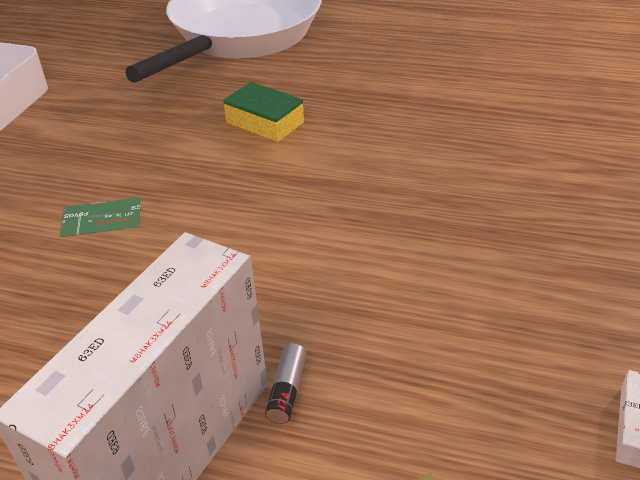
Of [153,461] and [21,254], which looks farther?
[21,254]

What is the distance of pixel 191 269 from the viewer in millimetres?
536

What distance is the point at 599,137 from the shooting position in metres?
0.915

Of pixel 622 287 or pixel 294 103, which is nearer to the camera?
pixel 622 287

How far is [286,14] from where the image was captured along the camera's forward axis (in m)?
1.211

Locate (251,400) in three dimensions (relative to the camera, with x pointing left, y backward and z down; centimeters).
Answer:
(5.7, -62.3, 13.4)

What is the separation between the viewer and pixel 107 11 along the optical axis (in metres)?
1.256

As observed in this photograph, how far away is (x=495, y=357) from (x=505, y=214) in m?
0.205

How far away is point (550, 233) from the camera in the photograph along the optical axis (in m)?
0.782

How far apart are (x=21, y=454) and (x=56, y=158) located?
539 mm

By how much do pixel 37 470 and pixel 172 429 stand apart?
3.66 inches

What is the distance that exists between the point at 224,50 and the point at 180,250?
0.615 meters

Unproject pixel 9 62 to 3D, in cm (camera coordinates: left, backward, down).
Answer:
(44.4, -106.4, -25.4)

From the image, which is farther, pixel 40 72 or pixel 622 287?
pixel 40 72

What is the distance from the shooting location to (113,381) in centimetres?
46.1

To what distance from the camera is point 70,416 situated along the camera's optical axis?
1.449ft

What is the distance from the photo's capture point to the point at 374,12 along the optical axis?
3.983 feet

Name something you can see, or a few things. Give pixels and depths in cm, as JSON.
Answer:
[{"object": "sponge", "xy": [264, 111], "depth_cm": 92.3}, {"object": "card", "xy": [100, 217], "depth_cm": 83.0}]
